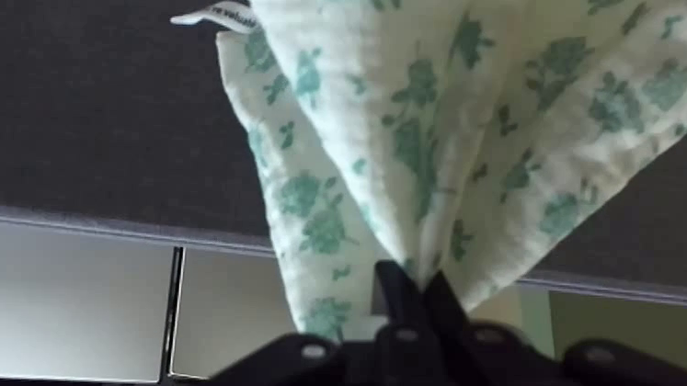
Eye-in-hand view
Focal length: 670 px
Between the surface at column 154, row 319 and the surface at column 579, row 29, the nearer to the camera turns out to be the surface at column 579, row 29.
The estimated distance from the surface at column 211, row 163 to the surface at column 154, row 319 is 0.297 m.
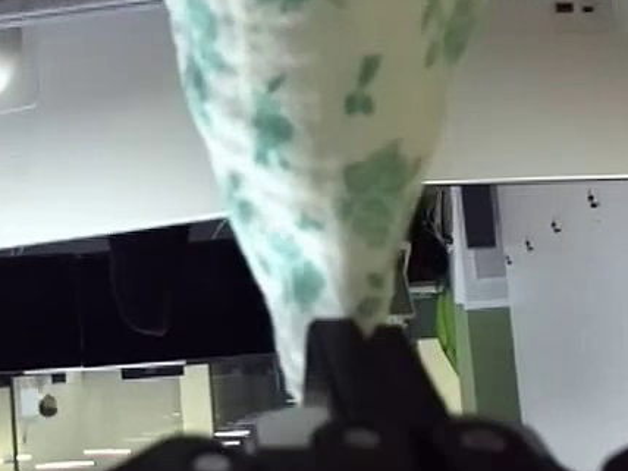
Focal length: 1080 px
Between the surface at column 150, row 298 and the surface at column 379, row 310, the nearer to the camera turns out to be the surface at column 379, row 310.
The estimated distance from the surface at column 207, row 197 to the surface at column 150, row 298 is 1.872 m.
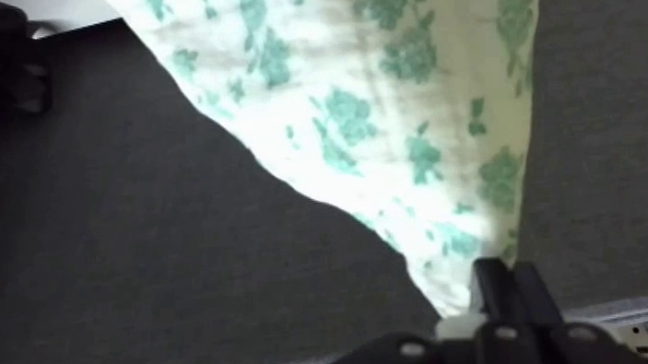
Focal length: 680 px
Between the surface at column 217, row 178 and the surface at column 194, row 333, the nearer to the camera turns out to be the surface at column 194, row 333.
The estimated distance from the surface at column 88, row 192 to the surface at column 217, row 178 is 0.126 m.
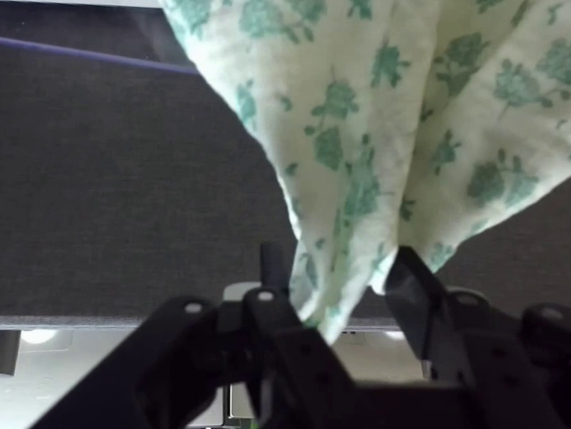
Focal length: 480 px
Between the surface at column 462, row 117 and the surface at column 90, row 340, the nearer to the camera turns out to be the surface at column 462, row 117.
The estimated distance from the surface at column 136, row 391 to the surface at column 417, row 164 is 0.122 m.
